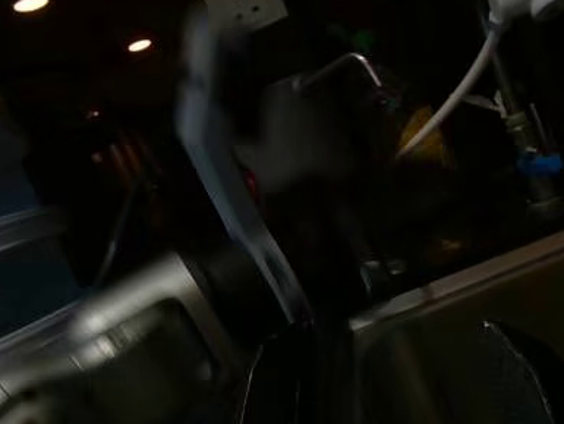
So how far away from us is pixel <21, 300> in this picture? About 62 centimetres from the camera.
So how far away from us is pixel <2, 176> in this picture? About 67 centimetres from the camera.
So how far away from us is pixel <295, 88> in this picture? About 60 centimetres from the camera.
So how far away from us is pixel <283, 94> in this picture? About 60 centimetres from the camera.
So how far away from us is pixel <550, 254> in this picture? About 59 centimetres from the camera.
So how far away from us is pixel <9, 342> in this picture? About 58 centimetres from the camera.
